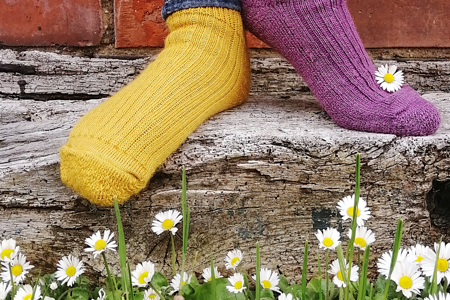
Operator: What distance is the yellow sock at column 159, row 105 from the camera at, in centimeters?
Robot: Somewhere near 63.2 centimeters.
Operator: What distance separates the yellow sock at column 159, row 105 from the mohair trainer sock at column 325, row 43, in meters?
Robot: My estimate is 0.177 meters.
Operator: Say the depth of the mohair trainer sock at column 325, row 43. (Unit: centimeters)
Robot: Looks like 68.5 centimeters.
